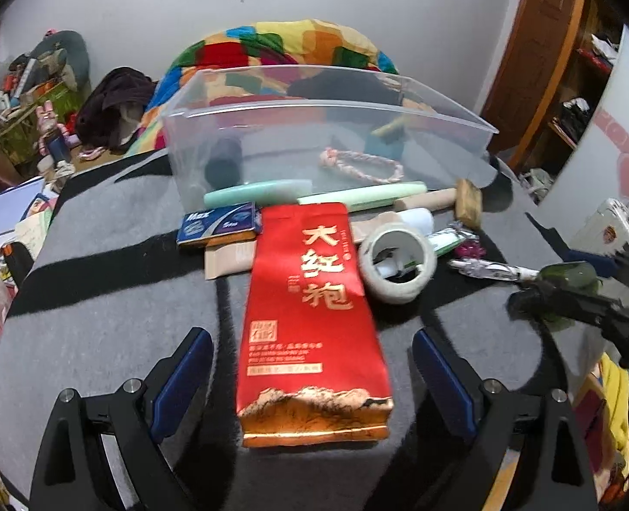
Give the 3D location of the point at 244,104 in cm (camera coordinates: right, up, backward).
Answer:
(-3.9, 8.3, -12.6)

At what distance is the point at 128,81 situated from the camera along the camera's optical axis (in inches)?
22.37

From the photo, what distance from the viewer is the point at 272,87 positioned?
0.248 meters

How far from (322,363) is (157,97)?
2.590ft

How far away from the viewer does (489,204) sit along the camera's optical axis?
0.733 feet

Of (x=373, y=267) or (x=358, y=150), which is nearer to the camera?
(x=373, y=267)

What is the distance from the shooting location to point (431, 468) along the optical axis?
3.15 inches

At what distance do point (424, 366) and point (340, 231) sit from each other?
0.274 ft

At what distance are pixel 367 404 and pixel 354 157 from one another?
150 millimetres

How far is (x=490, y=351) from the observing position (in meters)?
0.119

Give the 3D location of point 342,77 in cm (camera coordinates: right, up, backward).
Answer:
(3.2, 20.4, -25.4)

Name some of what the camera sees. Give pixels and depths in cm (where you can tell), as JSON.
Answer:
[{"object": "pink braided bracelet", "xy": [363, 165]}, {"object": "clear plastic bin", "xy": [326, 109]}, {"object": "blue box", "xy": [220, 225], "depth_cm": 14.5}, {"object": "red tea packet", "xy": [313, 320], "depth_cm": 10.5}, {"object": "white tape roll", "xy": [399, 264], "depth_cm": 14.0}]

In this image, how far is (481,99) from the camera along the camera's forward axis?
5.750ft

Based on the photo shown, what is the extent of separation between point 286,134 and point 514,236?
0.215 meters

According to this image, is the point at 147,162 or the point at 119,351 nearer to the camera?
the point at 119,351

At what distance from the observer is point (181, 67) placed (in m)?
0.542

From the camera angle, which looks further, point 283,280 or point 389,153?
point 389,153

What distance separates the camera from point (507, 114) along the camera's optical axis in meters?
1.512
